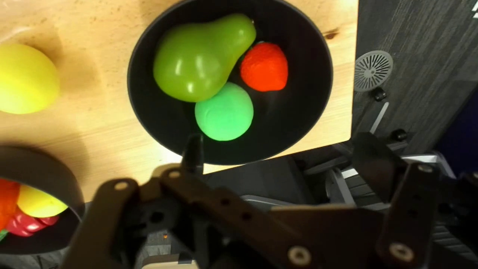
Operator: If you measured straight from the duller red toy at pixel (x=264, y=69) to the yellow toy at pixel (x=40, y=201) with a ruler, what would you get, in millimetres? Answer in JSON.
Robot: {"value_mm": 286}
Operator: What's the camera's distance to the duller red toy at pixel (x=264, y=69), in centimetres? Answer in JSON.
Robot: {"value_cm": 24.4}
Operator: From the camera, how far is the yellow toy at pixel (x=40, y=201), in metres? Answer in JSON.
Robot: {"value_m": 0.307}
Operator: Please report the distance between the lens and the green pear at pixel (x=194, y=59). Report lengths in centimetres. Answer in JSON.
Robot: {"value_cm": 21.4}
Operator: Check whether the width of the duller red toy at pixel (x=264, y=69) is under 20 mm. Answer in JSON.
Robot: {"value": false}
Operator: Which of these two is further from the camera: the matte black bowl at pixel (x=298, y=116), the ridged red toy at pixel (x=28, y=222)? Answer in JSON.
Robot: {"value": "ridged red toy"}
